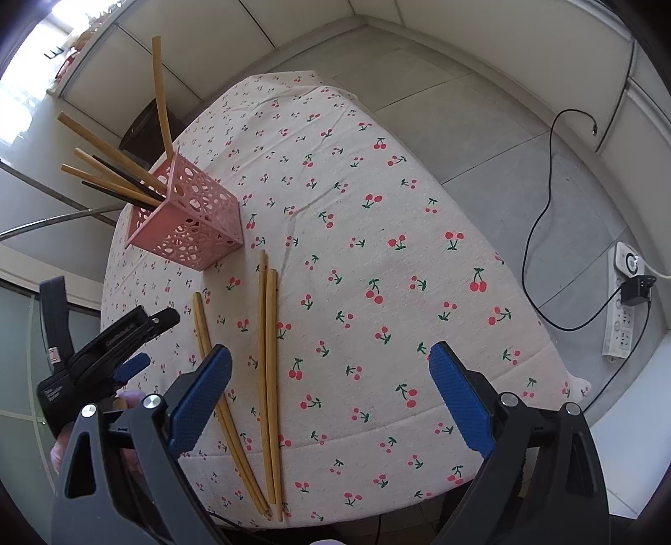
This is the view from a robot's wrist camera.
Is the tablecloth at (377,251) out past 15 centimeters from the camera?
Yep

Where along the depth axis is the surface at (343,313), counting from the camera (centimetres)?
Roughly 19.3 centimeters from the viewpoint.

Check which of the surface at (433,437) and the pink perforated holder at (188,226) is farther from the camera.
The pink perforated holder at (188,226) is the farther one.

Camera-to-surface at (222,291) range (centimetres)?
It's about 24.7 centimeters away.

How much distance separates the camera from the surface at (235,119) (centimetres)?
32.9 centimeters or so.

Let me know the depth of the surface at (414,67). Report lengths in centimetres.
Close to 58.0 centimeters.

what is distance of the surface at (320,166) to the camera
Report lengths in centimetres.
It's roughly 24.1 centimeters from the lens.

So how far away from us is the surface at (404,244) in this picture (centimetres)?
Roughly 18.8 centimeters.

